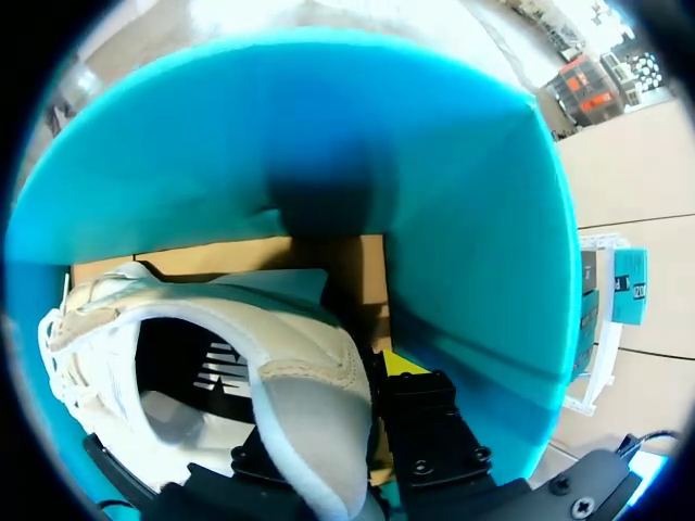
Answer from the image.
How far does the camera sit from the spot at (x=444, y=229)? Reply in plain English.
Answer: The camera sees the spot at (x=444, y=229) at a depth of 92 mm.
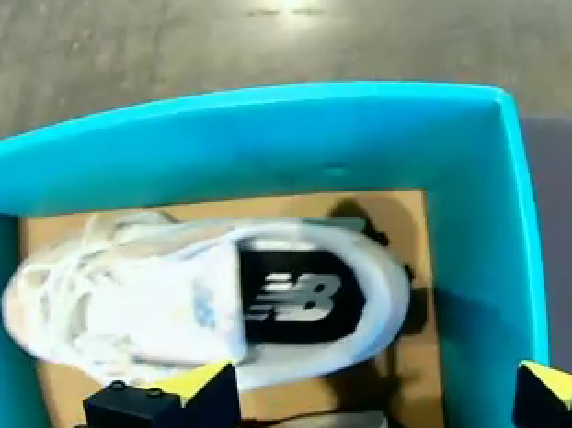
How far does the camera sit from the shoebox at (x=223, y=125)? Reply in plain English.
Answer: The camera sees the shoebox at (x=223, y=125) at a depth of 167 mm.
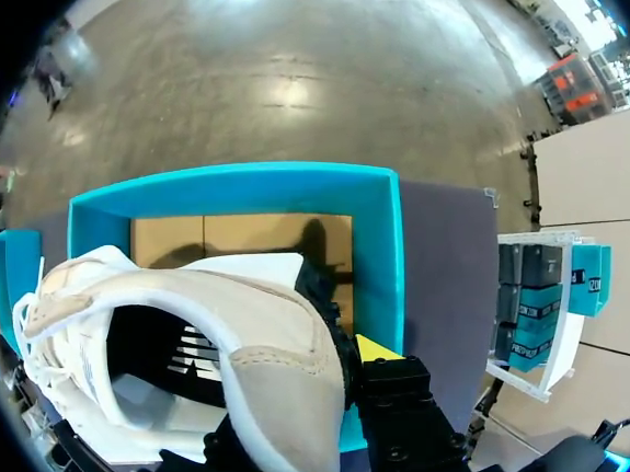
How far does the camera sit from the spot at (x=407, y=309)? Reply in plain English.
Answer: The camera sees the spot at (x=407, y=309) at a depth of 335 mm.
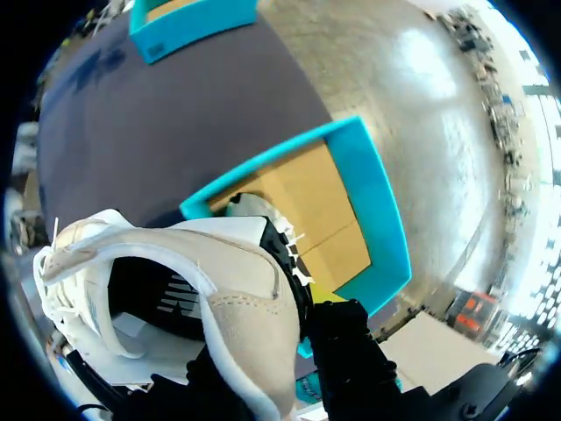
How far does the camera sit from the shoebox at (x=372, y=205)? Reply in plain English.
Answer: The camera sees the shoebox at (x=372, y=205) at a depth of 356 mm.
